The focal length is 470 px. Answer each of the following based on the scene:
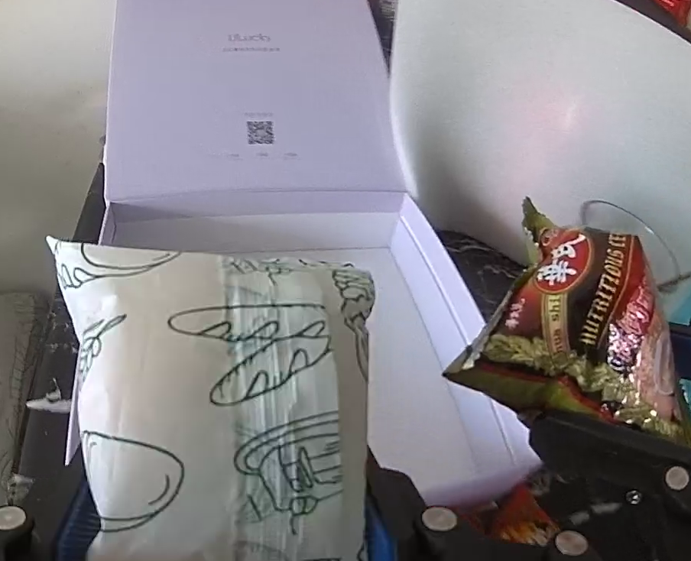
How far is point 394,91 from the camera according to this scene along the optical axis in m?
0.329

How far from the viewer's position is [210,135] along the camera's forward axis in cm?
31.7

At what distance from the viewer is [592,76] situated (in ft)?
0.975

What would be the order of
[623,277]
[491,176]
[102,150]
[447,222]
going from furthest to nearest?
[102,150]
[447,222]
[491,176]
[623,277]

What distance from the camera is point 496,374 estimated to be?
0.120 metres

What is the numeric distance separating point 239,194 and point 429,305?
0.505ft

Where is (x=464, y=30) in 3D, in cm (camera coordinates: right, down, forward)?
(9.7, -17.9, 30.2)

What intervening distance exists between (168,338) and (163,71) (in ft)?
1.016

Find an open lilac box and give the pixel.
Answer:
[438,360]

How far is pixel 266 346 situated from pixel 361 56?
344mm

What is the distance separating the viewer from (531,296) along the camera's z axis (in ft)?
0.413

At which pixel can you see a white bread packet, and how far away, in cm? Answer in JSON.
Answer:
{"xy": [217, 435], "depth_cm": 7.4}

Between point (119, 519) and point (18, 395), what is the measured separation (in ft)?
2.033

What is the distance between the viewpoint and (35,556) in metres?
0.055

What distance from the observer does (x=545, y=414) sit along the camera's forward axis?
4.78 inches

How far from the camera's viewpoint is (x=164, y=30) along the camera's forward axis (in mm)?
322

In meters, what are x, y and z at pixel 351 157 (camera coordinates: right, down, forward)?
(0.007, -0.092, 0.344)

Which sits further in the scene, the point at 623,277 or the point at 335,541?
the point at 623,277

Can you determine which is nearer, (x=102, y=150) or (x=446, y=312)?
(x=446, y=312)
